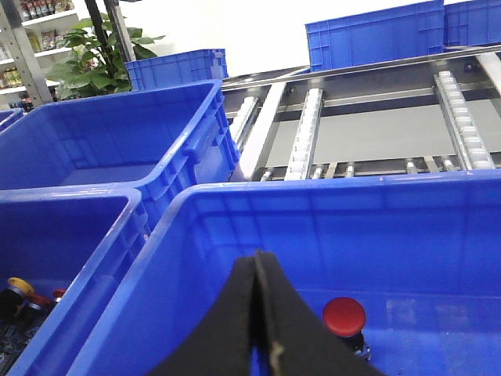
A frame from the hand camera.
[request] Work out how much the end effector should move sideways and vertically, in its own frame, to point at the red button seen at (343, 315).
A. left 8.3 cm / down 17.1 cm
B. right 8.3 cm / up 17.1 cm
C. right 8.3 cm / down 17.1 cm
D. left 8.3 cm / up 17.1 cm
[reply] C
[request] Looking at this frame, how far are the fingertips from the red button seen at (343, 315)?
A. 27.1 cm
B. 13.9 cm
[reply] A
